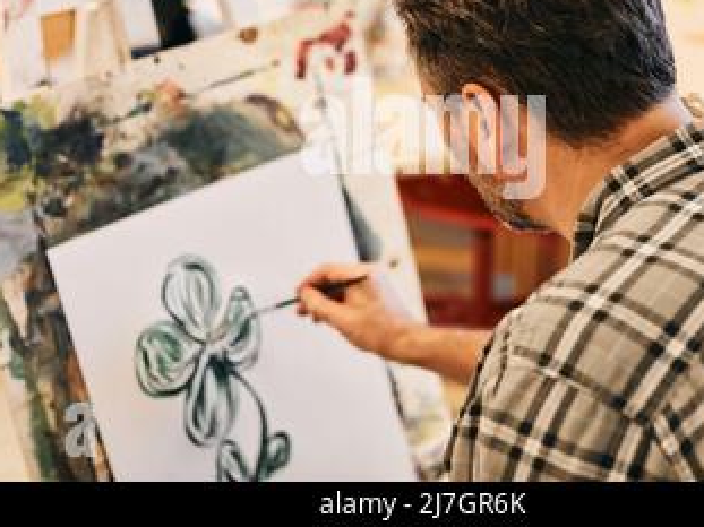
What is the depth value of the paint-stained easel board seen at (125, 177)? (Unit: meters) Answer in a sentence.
The range from the camera to the paint-stained easel board seen at (125, 177) is 1.818 m.

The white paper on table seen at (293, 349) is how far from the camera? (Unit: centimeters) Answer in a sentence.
The white paper on table seen at (293, 349) has a depth from the camera of 191.7 cm.

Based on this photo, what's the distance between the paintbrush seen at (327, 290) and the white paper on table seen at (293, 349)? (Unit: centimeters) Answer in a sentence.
In the real scene, the paintbrush seen at (327, 290) and the white paper on table seen at (293, 349) are separated by 7.9 cm, point to point.

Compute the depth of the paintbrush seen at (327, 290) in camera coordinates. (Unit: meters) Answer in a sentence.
The distance from the camera to the paintbrush seen at (327, 290) is 1.883 m.

